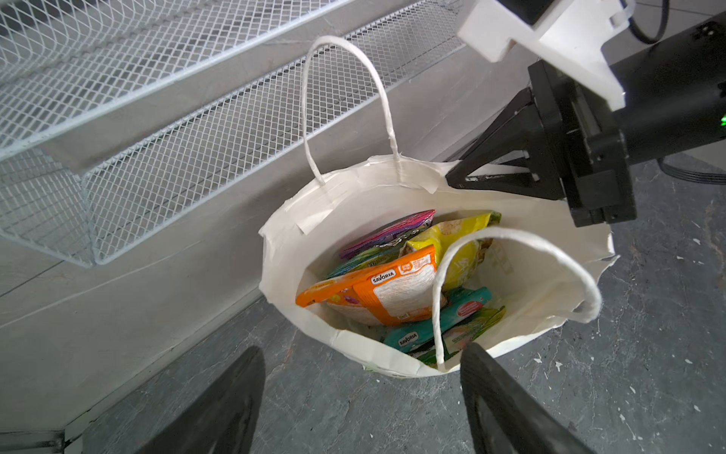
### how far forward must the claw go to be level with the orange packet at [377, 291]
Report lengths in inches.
approx. 4.3 inches

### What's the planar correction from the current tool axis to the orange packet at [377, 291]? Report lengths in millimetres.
right 13 millimetres, down 68 millimetres

